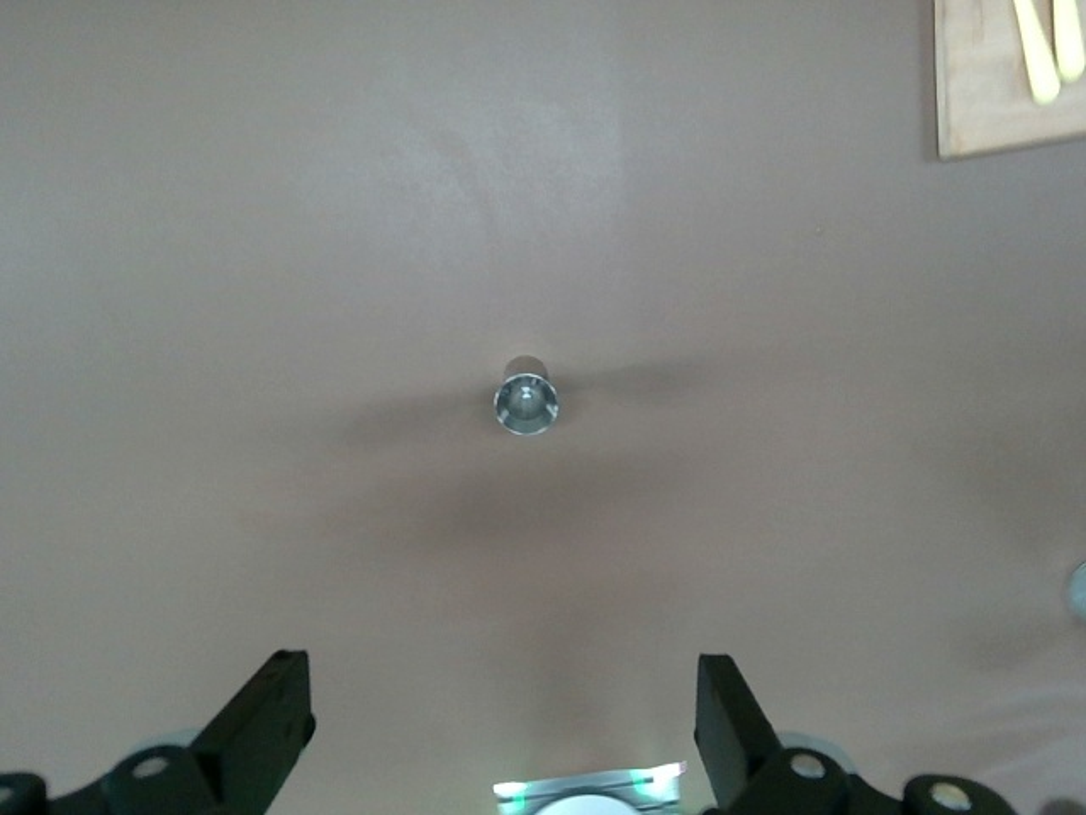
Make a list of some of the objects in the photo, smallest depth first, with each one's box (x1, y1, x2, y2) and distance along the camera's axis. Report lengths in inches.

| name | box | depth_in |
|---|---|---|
| cream-handled utensil | [1015, 0, 1061, 105] | 21.5 |
| wooden cutting board | [935, 0, 1086, 158] | 21.7 |

